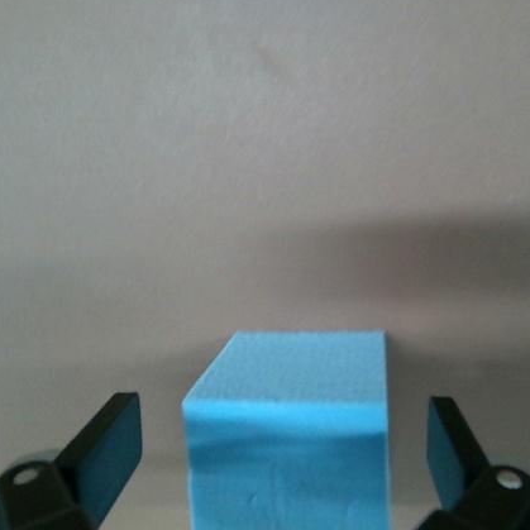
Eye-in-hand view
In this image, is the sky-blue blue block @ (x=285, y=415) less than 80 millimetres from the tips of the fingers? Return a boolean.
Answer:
True
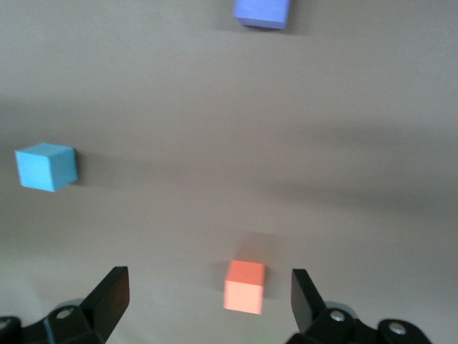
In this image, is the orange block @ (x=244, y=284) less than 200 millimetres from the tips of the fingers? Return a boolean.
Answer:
False
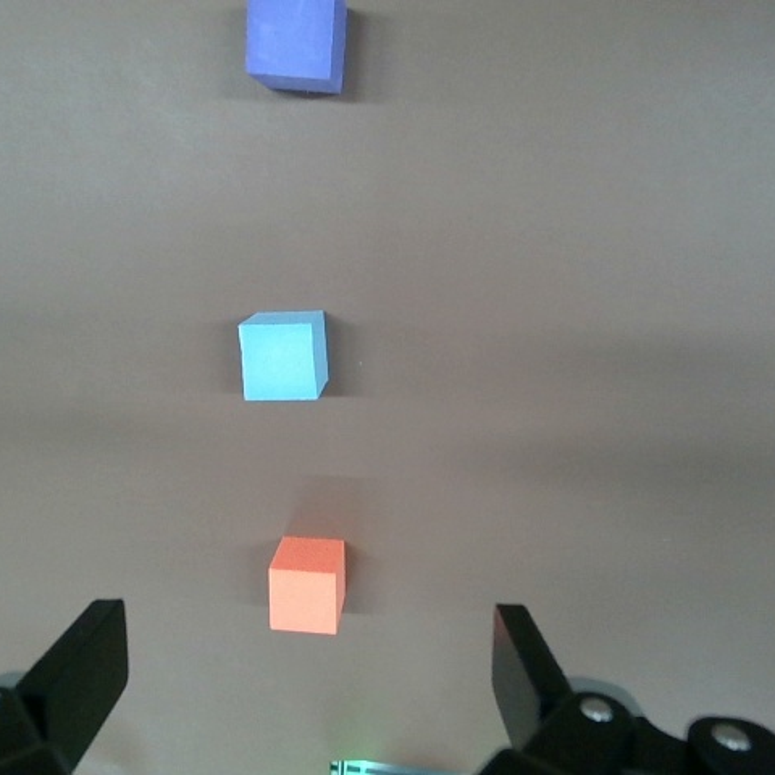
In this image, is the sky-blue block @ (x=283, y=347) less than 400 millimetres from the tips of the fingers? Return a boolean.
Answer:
True
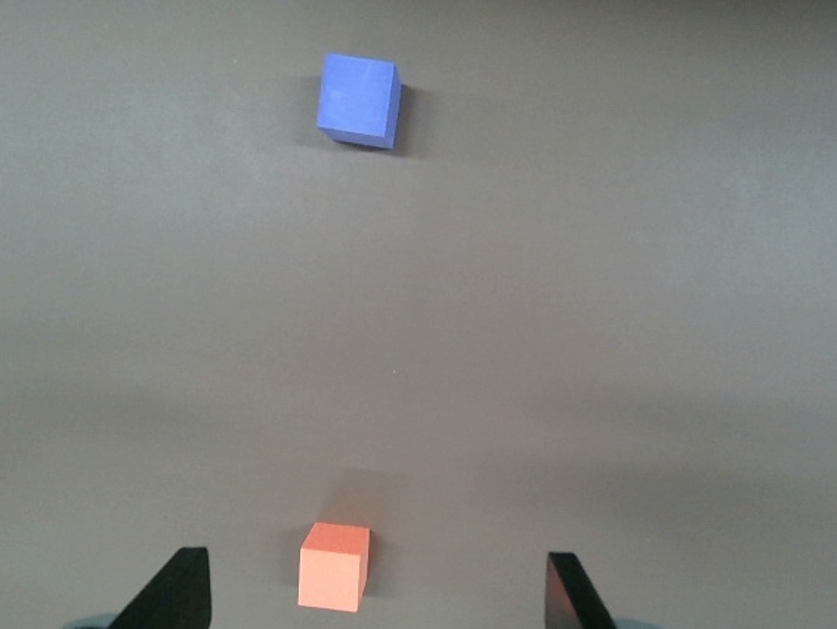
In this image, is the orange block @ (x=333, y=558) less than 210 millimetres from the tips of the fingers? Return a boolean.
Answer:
False
